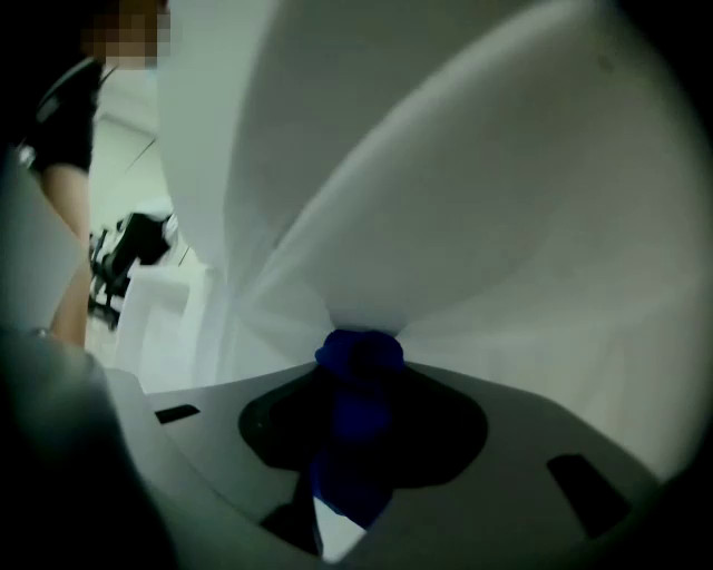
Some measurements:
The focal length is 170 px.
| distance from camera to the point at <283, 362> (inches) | 4.2 |
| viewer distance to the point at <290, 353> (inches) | 4.3 |
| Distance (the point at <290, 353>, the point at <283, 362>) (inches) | 0.3 |
